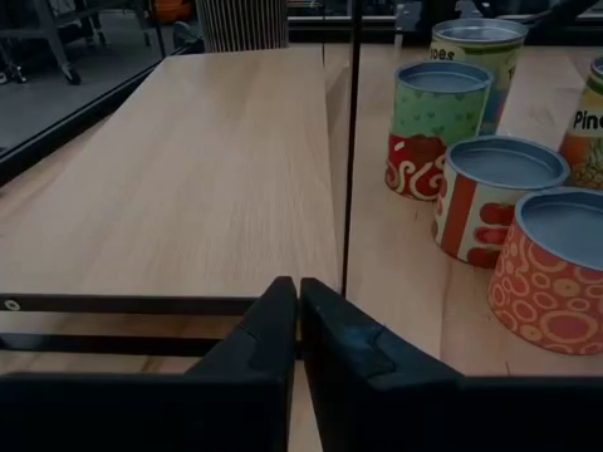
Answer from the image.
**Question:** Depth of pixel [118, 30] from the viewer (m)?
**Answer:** Around 4.453 m.

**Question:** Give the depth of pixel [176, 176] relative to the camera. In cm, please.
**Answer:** Roughly 27.2 cm from the viewpoint.

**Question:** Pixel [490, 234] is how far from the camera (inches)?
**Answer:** Its depth is about 9.7 in.

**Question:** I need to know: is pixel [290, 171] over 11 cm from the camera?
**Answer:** yes

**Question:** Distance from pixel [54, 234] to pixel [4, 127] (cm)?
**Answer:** Close to 305.9 cm.

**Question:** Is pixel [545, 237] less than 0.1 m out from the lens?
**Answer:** no

